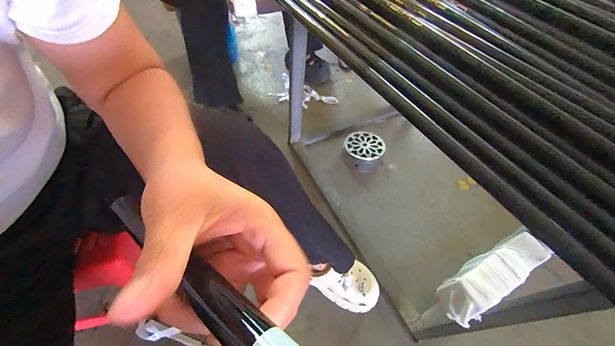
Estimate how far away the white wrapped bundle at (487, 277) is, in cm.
19.3
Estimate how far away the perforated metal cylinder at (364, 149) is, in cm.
91.3
